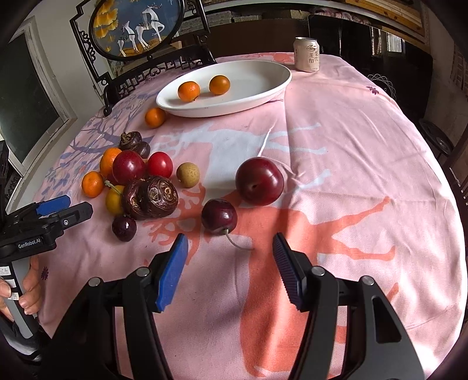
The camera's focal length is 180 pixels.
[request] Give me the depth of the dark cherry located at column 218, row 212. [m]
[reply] 0.128 meters
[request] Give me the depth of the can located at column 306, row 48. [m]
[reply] 0.290 meters
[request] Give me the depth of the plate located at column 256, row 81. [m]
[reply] 0.317 meters
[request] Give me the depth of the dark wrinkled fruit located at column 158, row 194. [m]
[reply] 0.148 meters
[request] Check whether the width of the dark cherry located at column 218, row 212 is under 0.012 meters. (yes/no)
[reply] No
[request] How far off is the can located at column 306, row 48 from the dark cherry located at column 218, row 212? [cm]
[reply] 42.3 centimeters
